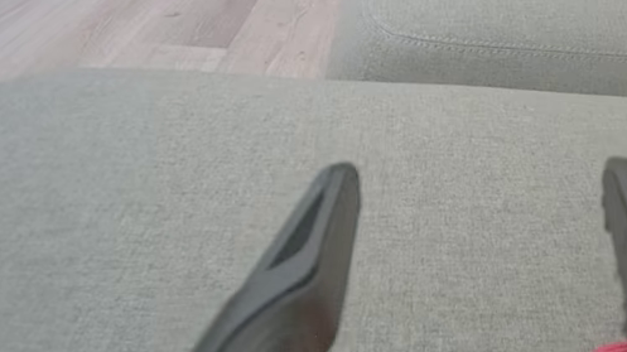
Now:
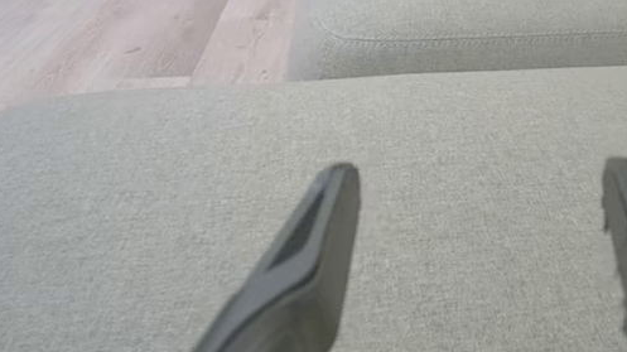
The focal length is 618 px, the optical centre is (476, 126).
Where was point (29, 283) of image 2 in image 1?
[1, 314]
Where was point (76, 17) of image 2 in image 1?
out of view
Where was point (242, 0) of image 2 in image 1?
out of view
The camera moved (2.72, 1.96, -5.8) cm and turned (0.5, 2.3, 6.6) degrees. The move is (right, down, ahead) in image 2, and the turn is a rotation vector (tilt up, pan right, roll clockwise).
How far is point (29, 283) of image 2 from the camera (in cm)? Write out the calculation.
Same point in image 1: (1, 314)
Lens distortion: too large to triangulate
Depth by eye ≈ 26.4 cm
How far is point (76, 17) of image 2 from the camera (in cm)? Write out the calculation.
Same point in image 1: out of view, so can't triangulate
Depth by eye ≈ 148.0 cm
